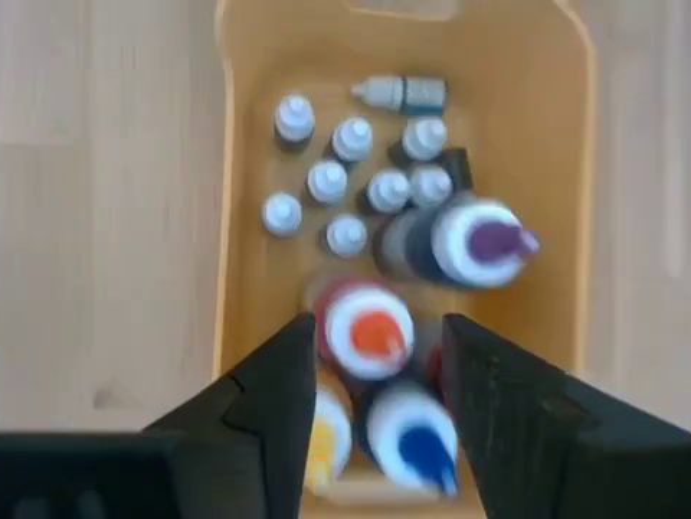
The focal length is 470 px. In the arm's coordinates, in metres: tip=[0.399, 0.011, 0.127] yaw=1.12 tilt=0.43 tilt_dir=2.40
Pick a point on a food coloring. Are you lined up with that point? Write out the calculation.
Food coloring: pixel (362, 330)
Where the gripper would land: (343, 323)
Offset right in the image ≈ 0.007 m
Offset up in the image ≈ -0.002 m
Image right, in the arm's axes = (cos(yaw), sin(yaw)) = (cos(1.12), sin(1.12)) = (0.436, 0.900)
Image up, in the arm's axes = (-sin(yaw), cos(yaw)) = (-0.900, 0.436)
Move = offset right · image right + offset up · image up = 0.007 · (0.436, 0.900) + (-0.002) · (-0.900, 0.436) = (0.005, 0.005) m
New position = tip + move = (0.399, 0.011) + (0.005, 0.005) = (0.404, 0.016) m
Distance to move = √(0.005² + 0.005²) = 0.007 m
Lined up (within 0.02 m)? 0.007 < 0.02, so yes
